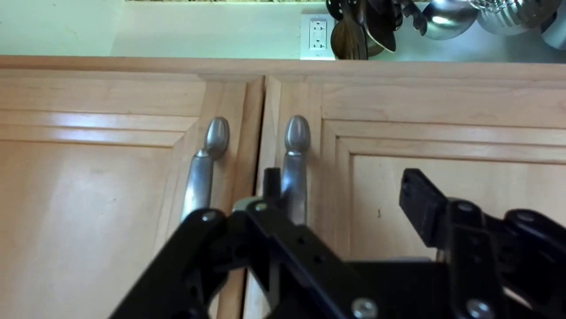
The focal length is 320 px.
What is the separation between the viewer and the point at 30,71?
0.243m

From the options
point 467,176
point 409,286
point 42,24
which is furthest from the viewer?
point 42,24

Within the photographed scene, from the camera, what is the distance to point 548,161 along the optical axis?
195 mm

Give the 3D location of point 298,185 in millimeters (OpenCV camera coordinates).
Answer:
(7, 13, 170)

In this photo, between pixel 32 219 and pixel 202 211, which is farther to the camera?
pixel 32 219

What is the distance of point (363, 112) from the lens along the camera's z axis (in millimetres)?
208

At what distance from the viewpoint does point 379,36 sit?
1.561 feet

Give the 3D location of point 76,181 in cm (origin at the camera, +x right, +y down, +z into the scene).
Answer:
(-13.8, 1.4, 21.6)

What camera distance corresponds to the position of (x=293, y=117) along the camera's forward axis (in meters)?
0.207

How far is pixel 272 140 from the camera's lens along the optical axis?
8.15 inches

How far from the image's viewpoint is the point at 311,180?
0.640 feet

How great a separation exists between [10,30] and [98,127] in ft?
1.202

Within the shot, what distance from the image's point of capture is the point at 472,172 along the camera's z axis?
0.198 m

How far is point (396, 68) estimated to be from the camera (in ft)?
0.756

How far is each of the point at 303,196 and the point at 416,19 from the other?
395mm

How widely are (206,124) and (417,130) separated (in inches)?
5.29

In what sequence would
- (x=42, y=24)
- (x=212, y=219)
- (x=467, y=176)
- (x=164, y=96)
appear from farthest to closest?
(x=42, y=24) > (x=164, y=96) > (x=467, y=176) > (x=212, y=219)

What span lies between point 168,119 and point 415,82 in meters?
0.168

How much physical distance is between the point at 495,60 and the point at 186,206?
2.113 feet

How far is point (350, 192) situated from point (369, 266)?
10.7 cm

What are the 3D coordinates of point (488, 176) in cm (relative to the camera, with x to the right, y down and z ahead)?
(12.3, 1.0, 19.6)

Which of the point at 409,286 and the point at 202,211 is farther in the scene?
the point at 202,211

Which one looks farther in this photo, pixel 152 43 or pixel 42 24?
pixel 152 43
